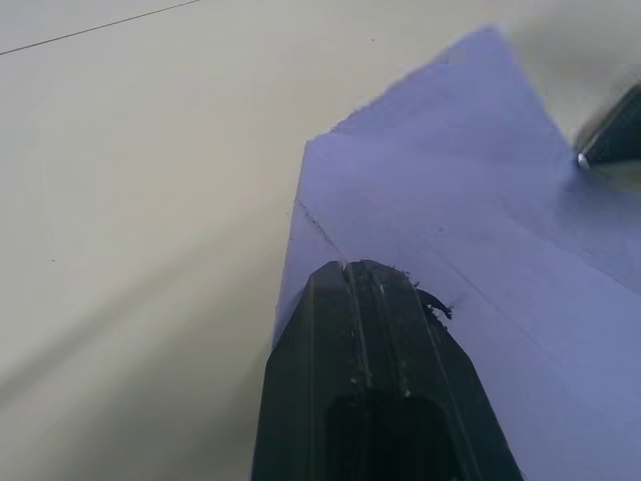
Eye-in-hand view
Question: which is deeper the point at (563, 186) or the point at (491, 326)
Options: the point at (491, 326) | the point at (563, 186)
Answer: the point at (563, 186)

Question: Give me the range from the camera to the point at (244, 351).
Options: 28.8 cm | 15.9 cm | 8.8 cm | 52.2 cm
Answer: 8.8 cm

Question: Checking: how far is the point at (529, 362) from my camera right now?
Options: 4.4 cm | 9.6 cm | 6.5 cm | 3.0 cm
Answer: 9.6 cm

